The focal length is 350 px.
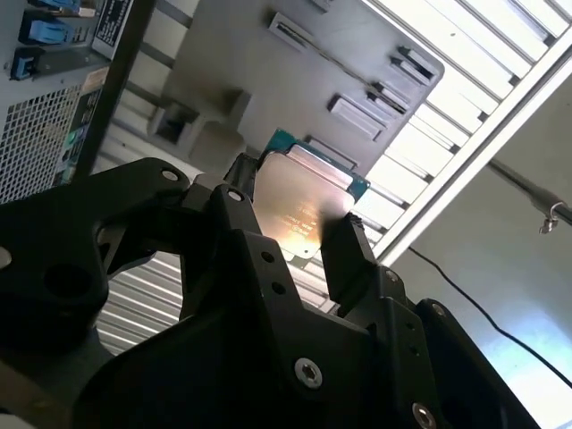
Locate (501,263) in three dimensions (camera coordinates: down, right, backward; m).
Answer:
(0.212, 0.929, -1.504)

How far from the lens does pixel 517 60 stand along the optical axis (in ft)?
1.080

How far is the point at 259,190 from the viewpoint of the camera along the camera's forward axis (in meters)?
0.141

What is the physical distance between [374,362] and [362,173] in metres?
0.309

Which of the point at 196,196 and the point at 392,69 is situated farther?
the point at 392,69

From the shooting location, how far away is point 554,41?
1.057 ft

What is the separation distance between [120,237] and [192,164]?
0.141 meters

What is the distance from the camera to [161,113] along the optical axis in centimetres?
30.4

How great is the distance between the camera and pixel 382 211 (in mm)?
408

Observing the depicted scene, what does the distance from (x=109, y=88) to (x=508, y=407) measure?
355 mm

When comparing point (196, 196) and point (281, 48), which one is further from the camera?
point (281, 48)

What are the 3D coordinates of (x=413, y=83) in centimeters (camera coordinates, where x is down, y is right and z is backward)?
(-12.2, 12.0, -33.0)

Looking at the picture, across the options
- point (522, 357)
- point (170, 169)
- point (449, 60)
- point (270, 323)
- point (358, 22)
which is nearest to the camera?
point (270, 323)

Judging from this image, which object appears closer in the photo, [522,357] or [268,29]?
[268,29]

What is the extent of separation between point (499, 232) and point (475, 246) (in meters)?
0.102

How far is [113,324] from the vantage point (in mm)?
490

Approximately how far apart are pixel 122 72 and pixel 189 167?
0.358 ft

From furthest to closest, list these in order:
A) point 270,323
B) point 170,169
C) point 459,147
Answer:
point 459,147 > point 170,169 > point 270,323

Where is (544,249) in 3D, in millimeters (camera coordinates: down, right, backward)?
(151, 1089, -1468)

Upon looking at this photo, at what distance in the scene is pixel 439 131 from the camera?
14.29 inches

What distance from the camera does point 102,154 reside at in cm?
36.7

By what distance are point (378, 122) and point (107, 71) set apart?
252mm

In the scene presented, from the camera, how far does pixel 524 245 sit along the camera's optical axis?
1455mm
